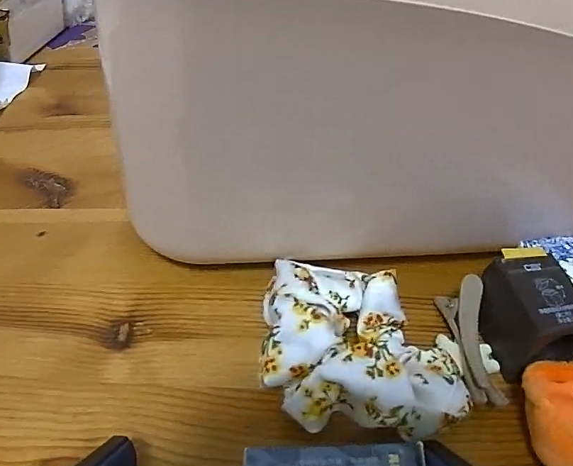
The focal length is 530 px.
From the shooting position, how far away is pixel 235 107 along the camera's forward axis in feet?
0.533

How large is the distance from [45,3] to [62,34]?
42 mm

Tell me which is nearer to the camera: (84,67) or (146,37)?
(146,37)

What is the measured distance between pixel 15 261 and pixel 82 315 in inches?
1.96

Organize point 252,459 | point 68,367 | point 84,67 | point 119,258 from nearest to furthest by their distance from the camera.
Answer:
point 252,459
point 68,367
point 119,258
point 84,67

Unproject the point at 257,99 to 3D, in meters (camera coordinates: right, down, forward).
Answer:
(-0.009, -0.042, 0.161)

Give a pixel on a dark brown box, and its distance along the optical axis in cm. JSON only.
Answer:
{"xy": [540, 306], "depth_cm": 18.1}

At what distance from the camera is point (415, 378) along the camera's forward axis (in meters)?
0.154

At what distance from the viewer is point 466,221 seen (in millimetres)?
221

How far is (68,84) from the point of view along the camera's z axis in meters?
0.354

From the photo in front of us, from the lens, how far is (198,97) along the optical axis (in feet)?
0.519

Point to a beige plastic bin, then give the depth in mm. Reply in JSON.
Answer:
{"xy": [347, 128], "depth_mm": 175}

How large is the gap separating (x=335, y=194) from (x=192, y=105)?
2.54 inches

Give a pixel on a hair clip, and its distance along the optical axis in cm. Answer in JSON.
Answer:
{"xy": [471, 341], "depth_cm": 19.3}

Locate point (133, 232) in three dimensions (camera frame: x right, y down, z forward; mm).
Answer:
(-70, -2, 236)

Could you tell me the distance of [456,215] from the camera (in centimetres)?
21.7

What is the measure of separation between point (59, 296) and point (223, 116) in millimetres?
103

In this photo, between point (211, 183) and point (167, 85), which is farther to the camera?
point (211, 183)

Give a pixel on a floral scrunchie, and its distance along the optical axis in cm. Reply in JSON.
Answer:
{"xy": [347, 354], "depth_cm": 16.0}

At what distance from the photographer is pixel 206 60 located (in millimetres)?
150

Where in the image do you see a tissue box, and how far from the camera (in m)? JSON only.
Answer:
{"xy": [14, 13], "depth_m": 0.357}

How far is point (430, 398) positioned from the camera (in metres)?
0.148
